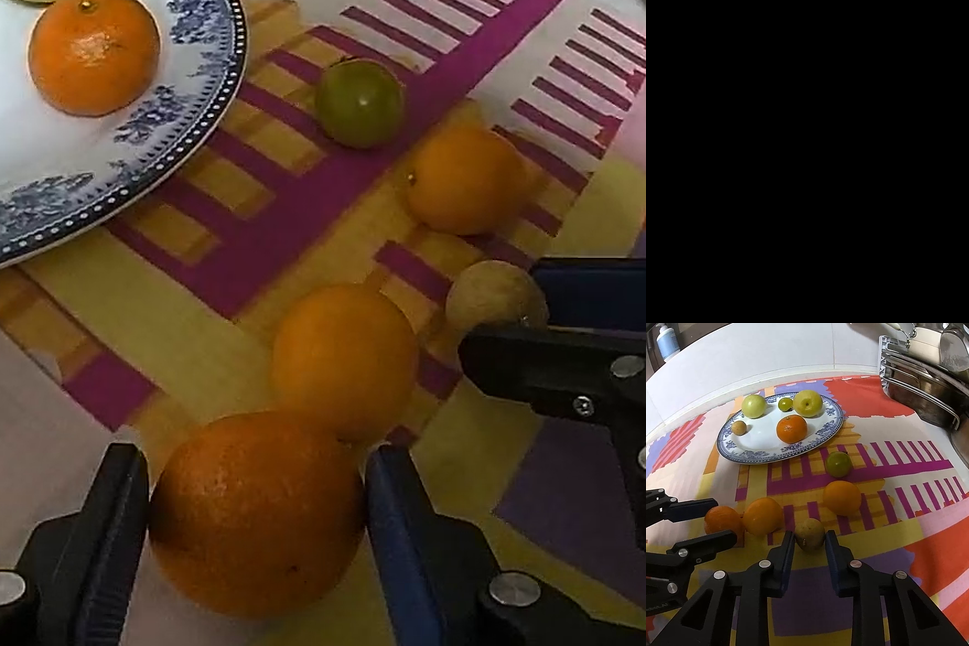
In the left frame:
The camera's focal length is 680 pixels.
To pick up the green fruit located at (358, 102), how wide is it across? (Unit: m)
0.030 metres or so.

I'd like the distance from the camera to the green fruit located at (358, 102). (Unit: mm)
The green fruit located at (358, 102) sits about 198 millimetres away.

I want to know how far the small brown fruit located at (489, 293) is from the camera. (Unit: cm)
It's 15.8 centimetres away.

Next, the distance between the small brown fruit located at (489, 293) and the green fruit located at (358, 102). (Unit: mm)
Looks like 75 millimetres.

